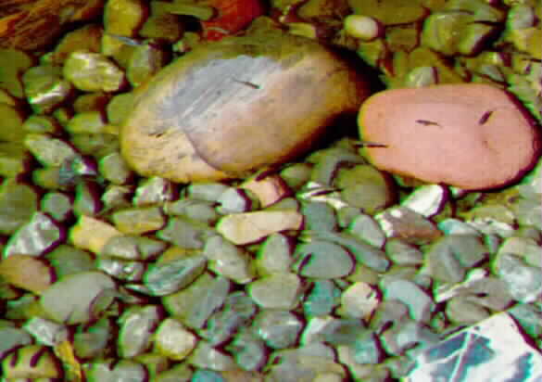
**please estimate depth for the pebble at x=258, y=224
Answer in a sentence.**
Its depth is about 36.5 in.

**Please tell me the depth of the pink oval stone at x=450, y=135 as seen from the camera. Tell me briefly.**
Roughly 36.9 in from the viewpoint.

**How far back from the lens is the small mosquito fish at x=127, y=40? Tell me briefly.**
Close to 41.4 in.

**How far do you reckon the small mosquito fish at x=127, y=40 is from the pebble at x=258, y=224? Tell me briefly.**
11.0 in or so.

